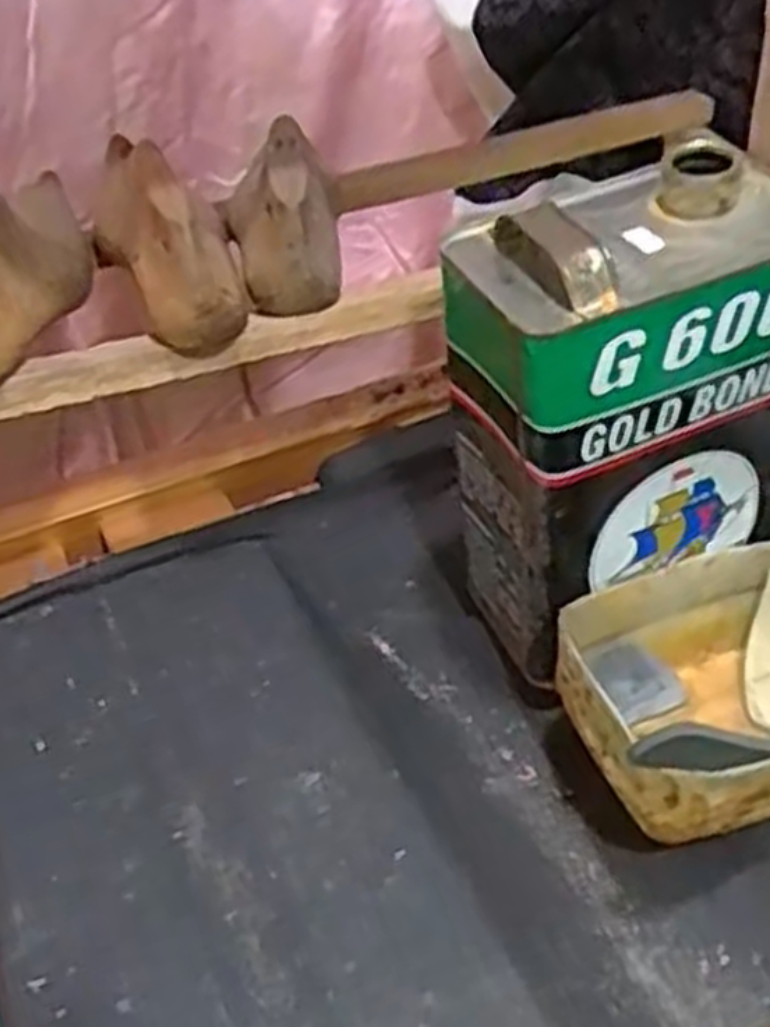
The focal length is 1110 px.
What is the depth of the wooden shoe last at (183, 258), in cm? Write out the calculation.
Edge pixels: (110, 138), (241, 333)
Actual size ≈ 13.1 cm
Size in pixels = √((241 − 110)² + (333 − 138)²) = 235 px
Depth = focal length × actual size ÷ size in pixels = 1110 × 13.1 ÷ 235 = 61.9 cm
